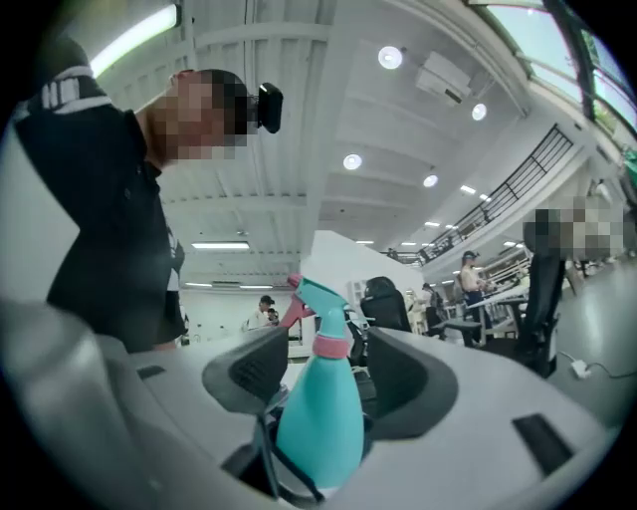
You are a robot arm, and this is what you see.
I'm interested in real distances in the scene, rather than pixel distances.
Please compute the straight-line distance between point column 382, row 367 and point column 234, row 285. 6.33 m.
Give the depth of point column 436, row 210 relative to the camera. 5.04 m.
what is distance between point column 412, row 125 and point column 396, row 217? 3.61 m.
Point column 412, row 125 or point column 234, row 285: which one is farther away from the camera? Point column 234, row 285.
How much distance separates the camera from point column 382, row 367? 0.08 m.
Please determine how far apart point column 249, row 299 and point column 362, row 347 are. 5.64 m.
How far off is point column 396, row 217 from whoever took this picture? 5.96 m.
